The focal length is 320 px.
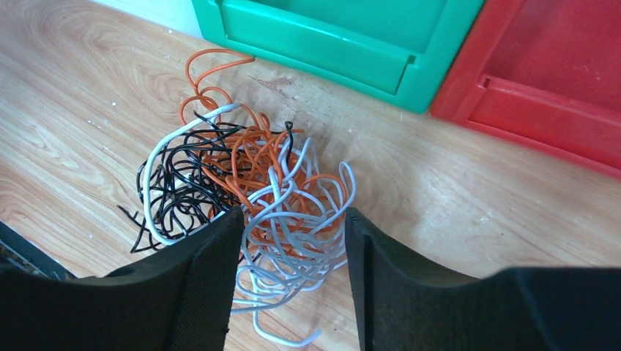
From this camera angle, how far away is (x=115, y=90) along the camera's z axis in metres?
0.22

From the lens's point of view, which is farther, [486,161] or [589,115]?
[486,161]

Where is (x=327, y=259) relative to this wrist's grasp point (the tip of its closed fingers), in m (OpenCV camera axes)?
(0.017, 0.029, 0.031)

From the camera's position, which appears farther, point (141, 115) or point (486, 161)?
point (141, 115)

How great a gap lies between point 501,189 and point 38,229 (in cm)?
33.3

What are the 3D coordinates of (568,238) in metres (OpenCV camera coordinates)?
(0.133, 0.033, 0.159)

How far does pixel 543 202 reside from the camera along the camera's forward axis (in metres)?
0.16

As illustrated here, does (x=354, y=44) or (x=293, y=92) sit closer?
(x=354, y=44)

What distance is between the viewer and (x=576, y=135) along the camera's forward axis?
0.397 feet

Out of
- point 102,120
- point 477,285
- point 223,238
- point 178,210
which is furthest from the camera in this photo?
point 102,120

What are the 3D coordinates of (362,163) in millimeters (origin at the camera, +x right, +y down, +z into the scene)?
(32, -6, 182)

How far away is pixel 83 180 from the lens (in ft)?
0.77

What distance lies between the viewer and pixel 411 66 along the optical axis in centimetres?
12.8

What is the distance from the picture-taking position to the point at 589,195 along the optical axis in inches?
6.10

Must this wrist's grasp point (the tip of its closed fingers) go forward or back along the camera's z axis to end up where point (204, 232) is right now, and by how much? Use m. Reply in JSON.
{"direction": "back", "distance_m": 0.042}

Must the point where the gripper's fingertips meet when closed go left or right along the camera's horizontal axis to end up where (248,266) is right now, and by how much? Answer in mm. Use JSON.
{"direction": "left", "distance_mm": 27}

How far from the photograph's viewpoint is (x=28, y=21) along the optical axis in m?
0.23

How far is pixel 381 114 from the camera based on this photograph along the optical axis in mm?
177

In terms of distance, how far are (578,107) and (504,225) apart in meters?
0.07

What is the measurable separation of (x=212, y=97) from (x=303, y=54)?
0.259 ft

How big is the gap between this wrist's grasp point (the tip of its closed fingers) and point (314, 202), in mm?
25

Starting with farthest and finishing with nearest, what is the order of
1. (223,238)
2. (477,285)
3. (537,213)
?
(537,213) > (223,238) > (477,285)

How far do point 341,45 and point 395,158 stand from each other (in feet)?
0.23

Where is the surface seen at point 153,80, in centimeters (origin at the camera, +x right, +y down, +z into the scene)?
(-10.5, -6.4, 21.2)

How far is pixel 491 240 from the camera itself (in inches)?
6.62

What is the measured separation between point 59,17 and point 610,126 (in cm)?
32.8

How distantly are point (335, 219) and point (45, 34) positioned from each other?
254 mm
